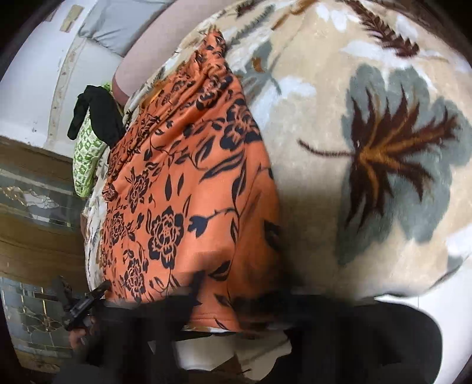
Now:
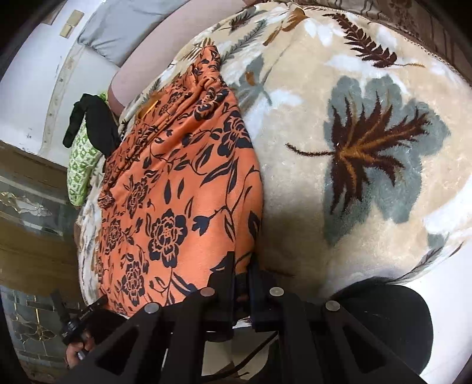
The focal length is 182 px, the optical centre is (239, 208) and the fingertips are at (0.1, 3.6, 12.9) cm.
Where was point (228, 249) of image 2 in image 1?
[228, 256]
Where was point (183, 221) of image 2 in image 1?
[181, 220]
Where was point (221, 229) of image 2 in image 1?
[223, 232]
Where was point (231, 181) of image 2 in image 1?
[237, 180]
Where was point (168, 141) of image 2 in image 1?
[168, 133]
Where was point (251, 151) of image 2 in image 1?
[260, 146]
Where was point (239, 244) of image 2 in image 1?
[241, 252]
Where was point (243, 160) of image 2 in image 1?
[251, 156]
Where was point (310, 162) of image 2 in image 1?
[325, 163]
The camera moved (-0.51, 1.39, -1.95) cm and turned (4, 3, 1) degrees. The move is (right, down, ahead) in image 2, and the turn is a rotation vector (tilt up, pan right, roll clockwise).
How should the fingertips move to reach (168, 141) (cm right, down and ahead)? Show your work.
Match in image 1: (168, 133)
Lens distortion: noticeable, but triangulation still works here
Without the rotation = (168, 133) rotated by (-4, -3, -1) degrees = (158, 147)
Parallax in x = 158 - 168 = -10 px
Pixels from centre = 158 - 239 = -81 px
Depth = (focal length · move right - pixels from centre · move ahead) / parallax = (182 · (-0.51) - (-81) · (-1.95)) / (-10) = (-92.82 - 157.95) / (-10) = -250.77 / (-10) = 25.1 cm
Right of the camera ≈ -10.9 cm
Down from the camera ≈ -10.3 cm
Offset = (right, down, depth) - fingertips = (-10.9, -10.3, 25.1) - (0.1, 3.6, 12.9) = (-11.0, -13.9, 12.2) cm
Between the fingers? no
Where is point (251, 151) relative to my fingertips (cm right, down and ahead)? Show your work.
Match in image 1: (260, 146)
Lens distortion: small
Without the rotation = (260, 146) rotated by (-4, -3, -1) degrees = (249, 160)
Parallax in y = 160 - 151 = 9 px, too small to triangulate
Depth ≈ 16.4 cm
Right of the camera ≈ 1.2 cm
Down from the camera ≈ -5.3 cm
Offset = (right, down, depth) - fingertips = (1.2, -5.3, 16.4) - (0.1, 3.6, 12.9) = (1.1, -8.9, 3.5) cm
Between the fingers? no
